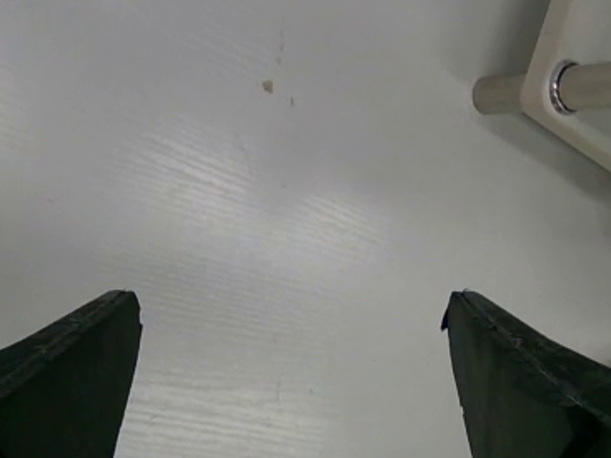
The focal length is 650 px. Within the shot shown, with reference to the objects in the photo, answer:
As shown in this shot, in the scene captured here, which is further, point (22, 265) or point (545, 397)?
point (22, 265)

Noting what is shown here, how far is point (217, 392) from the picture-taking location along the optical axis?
13.69 inches

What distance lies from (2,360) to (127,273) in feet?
0.72

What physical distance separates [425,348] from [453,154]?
12.6 centimetres

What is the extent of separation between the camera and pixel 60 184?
0.30m

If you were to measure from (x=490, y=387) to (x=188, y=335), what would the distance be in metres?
0.24

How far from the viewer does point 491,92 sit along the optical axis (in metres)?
0.40

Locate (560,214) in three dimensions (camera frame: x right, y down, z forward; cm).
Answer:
(18.5, -1.1, 46.8)

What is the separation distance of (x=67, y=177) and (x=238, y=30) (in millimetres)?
113

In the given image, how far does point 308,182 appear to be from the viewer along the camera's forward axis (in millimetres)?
362

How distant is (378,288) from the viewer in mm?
394

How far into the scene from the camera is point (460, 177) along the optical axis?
41.7cm

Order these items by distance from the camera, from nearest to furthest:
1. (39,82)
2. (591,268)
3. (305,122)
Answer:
(39,82)
(305,122)
(591,268)

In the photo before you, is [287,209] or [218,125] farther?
[287,209]

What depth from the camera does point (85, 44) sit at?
296 millimetres

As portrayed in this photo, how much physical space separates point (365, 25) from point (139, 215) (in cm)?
16.7

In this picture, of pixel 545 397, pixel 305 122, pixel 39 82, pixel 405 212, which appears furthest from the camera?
pixel 405 212

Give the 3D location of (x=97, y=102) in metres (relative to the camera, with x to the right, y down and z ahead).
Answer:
(-0.096, -0.058, 0.302)

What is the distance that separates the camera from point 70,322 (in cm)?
12.0

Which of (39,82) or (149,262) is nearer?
(39,82)

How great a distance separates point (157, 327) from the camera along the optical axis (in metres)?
0.33

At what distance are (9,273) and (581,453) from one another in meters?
0.27

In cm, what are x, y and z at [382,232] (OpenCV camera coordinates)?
(4.6, 0.2, 39.1)
